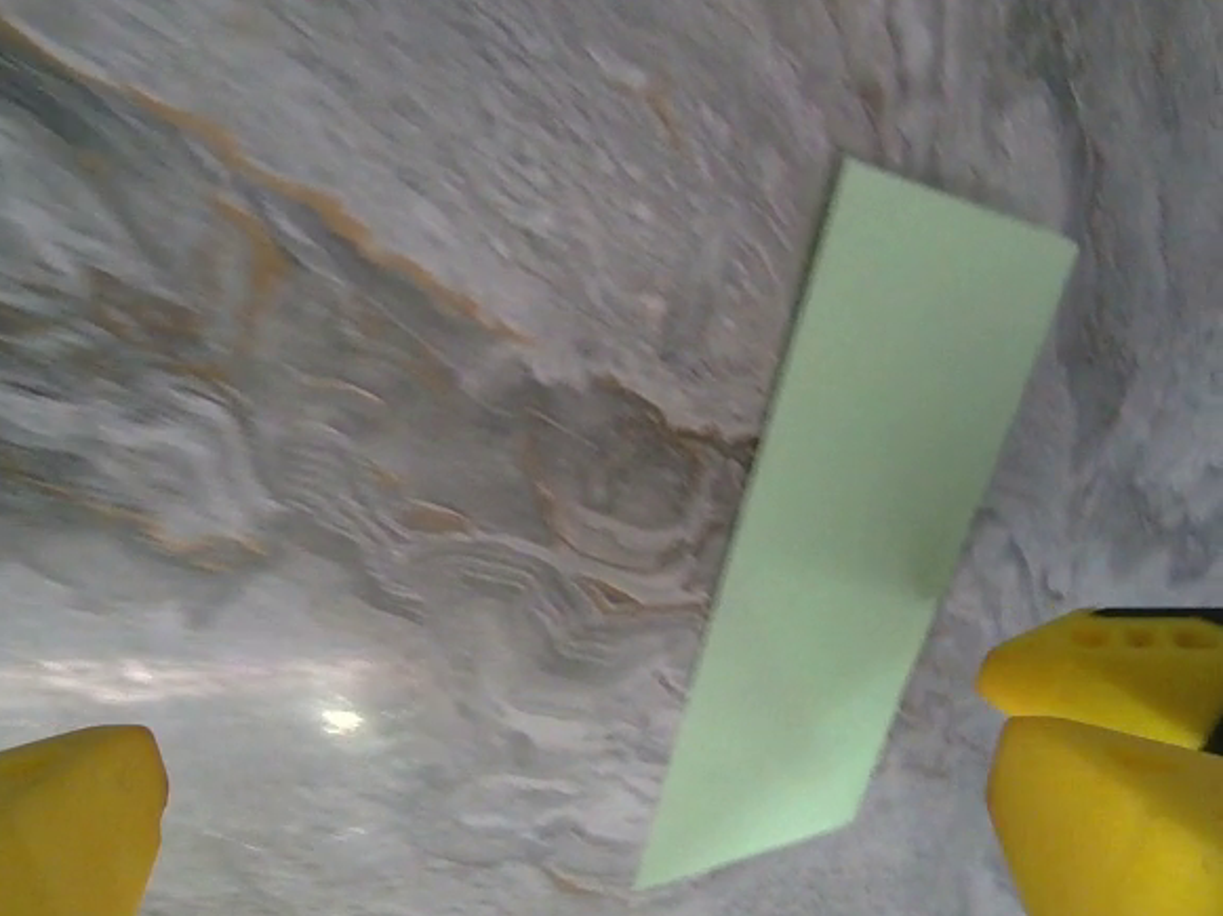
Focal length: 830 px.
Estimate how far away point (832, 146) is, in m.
0.179
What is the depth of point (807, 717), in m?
0.253
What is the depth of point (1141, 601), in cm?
41.9
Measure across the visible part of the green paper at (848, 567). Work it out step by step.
Real size: about 20.3 cm
Edges: (759, 852), (962, 203)
Size in the image = sqrt((962 - 759)^2 + (852 - 203)^2) = 680 px
